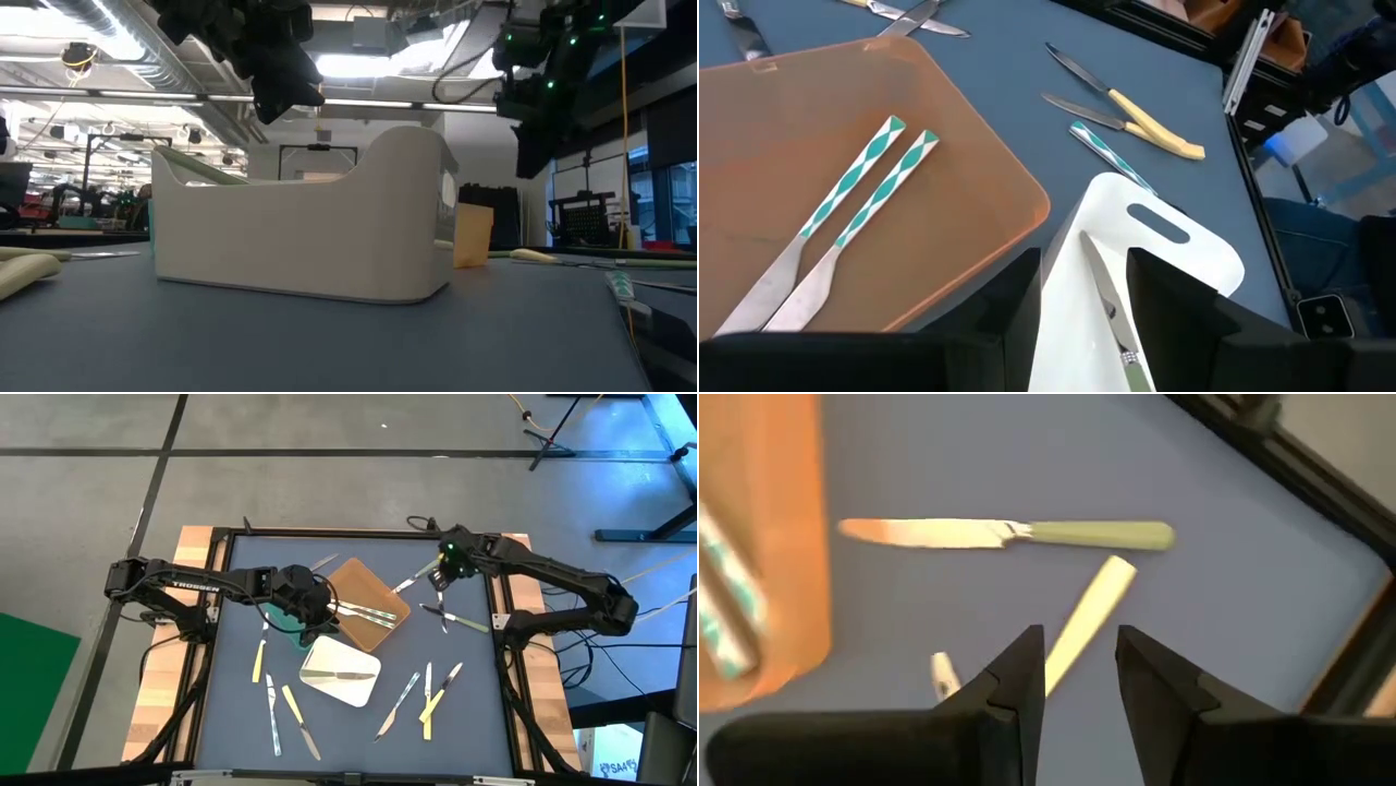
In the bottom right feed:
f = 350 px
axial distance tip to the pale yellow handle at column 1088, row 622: 10.9cm
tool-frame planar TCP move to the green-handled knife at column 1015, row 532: 3.1cm left, 0.7cm up
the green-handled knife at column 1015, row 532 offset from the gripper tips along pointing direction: 13.7cm
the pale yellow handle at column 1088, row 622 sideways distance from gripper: 1.7cm right
